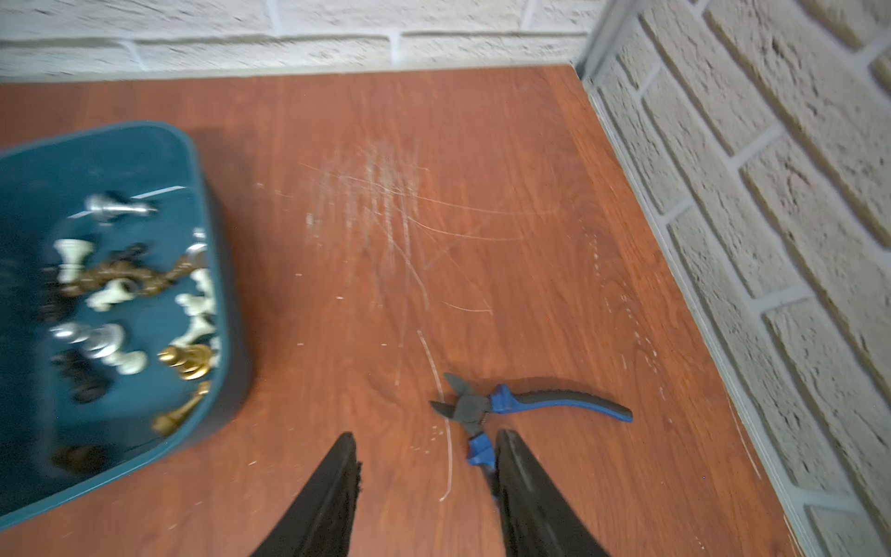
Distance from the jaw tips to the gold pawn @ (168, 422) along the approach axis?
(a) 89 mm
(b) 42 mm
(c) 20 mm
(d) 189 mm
a
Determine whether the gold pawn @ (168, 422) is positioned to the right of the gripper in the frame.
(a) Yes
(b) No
b
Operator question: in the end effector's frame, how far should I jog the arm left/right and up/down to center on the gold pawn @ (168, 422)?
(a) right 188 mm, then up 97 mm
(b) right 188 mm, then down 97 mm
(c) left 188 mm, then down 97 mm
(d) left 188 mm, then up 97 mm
c
